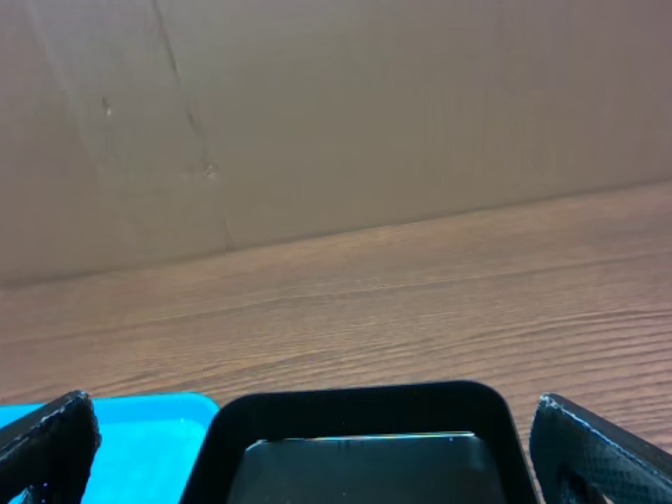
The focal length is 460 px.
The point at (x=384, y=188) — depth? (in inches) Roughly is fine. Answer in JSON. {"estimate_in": 24}
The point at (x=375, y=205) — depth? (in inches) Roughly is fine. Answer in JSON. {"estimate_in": 25}
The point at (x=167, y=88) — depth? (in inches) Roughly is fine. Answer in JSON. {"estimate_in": 22}
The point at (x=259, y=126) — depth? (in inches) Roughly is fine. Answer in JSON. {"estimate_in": 22}
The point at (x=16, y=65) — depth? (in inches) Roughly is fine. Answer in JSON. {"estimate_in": 21}
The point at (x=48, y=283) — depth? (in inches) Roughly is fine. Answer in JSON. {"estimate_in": 27}
